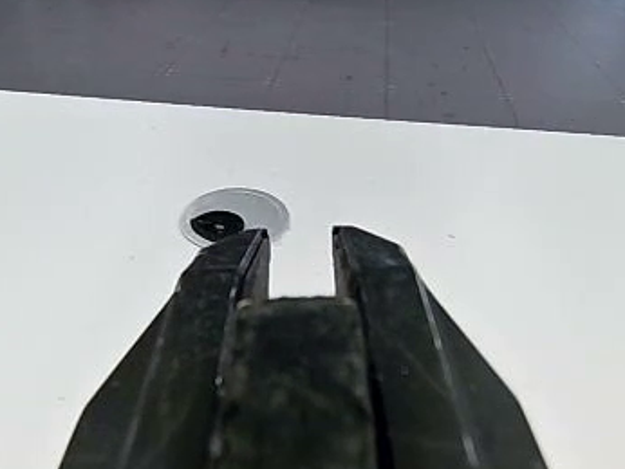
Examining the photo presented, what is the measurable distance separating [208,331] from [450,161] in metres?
0.30

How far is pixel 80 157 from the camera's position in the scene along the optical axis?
13.07 inches

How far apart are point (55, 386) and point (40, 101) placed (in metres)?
0.26

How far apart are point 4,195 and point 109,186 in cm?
5.4

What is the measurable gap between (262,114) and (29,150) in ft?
0.50

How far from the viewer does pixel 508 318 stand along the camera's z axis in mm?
242

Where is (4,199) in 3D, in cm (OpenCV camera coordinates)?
(-16.8, -1.9, 29.7)

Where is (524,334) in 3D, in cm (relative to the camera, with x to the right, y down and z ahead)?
(9.0, 4.2, 23.5)

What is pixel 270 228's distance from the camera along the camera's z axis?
0.938 ft

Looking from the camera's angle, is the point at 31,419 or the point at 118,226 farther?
the point at 118,226

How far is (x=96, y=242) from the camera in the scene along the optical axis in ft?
0.89

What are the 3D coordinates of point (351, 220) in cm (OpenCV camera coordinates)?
(2.1, -0.7, 29.3)

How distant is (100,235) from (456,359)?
0.795 feet

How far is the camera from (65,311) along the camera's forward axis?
233mm

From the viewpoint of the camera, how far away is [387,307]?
72 millimetres

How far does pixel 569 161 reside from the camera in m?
0.35

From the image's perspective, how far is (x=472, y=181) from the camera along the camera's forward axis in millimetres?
328

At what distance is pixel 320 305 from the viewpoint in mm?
67
